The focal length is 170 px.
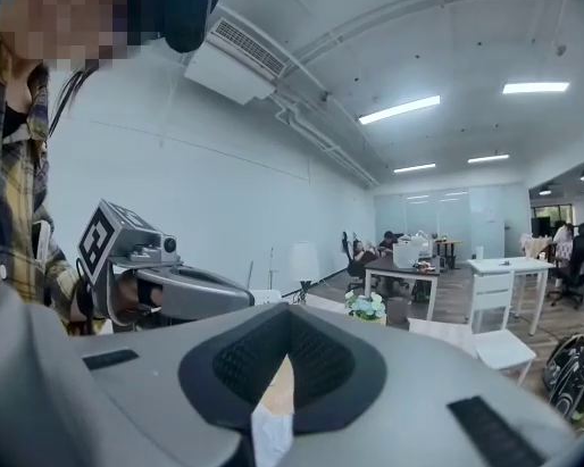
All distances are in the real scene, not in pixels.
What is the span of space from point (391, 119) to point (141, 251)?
4.32 meters

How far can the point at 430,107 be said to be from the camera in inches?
88.57

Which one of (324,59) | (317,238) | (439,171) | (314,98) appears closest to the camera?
(324,59)

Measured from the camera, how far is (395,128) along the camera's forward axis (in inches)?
126.00

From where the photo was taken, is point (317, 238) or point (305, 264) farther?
point (317, 238)

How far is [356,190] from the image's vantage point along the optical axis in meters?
4.74

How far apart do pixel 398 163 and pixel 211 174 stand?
5.33 metres

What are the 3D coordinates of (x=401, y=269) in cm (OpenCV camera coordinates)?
(111.6, 39.5, 159.4)

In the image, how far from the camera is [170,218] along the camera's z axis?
1450 mm

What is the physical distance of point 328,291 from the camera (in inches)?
119.39

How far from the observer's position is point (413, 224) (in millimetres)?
4574

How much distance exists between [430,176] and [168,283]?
5.90 metres

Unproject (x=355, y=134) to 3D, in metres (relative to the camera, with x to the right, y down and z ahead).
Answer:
(1.554, -2.366, 3.605)

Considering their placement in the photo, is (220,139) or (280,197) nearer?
(220,139)

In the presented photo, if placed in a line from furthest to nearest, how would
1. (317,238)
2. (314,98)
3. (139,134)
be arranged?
(317,238), (314,98), (139,134)

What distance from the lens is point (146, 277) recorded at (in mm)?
119

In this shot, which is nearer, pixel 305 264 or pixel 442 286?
pixel 305 264

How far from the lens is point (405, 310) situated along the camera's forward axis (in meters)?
0.56

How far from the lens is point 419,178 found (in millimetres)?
4250

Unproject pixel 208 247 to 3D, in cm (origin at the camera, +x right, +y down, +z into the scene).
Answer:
(-90.6, 16.3, 176.5)

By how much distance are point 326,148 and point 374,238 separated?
12.925 feet

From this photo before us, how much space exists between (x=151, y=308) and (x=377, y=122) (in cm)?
431.5

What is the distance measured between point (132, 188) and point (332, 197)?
3469mm
